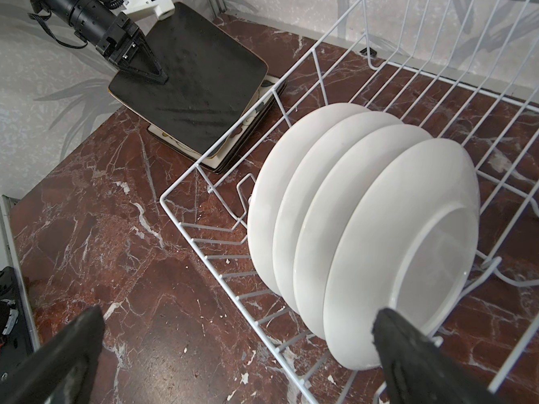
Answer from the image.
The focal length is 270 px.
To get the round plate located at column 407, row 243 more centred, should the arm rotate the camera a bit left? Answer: no
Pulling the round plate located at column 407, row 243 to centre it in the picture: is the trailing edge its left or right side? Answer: right
